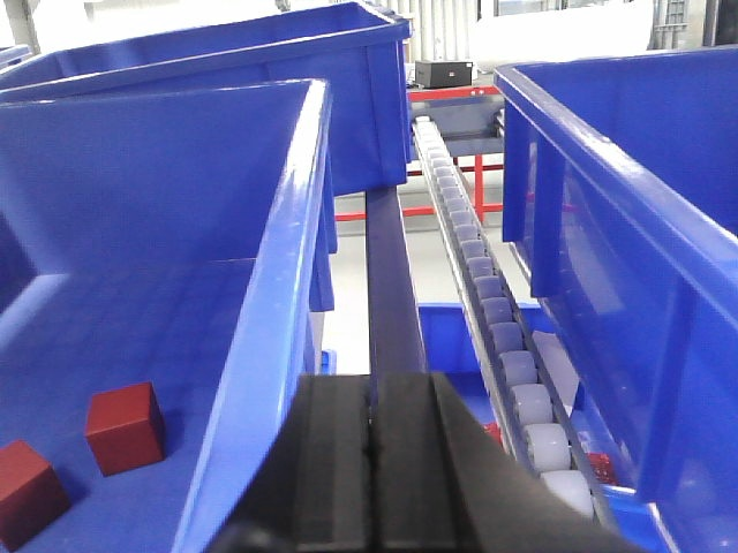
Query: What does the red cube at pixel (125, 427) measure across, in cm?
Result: Around 4 cm across.
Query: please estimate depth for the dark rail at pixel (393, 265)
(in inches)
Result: Somewhere near 20 in.
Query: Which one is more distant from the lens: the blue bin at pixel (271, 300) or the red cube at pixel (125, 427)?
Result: That would be the red cube.
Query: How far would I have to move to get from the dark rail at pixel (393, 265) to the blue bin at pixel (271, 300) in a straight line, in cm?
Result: Somewhere around 33 cm.
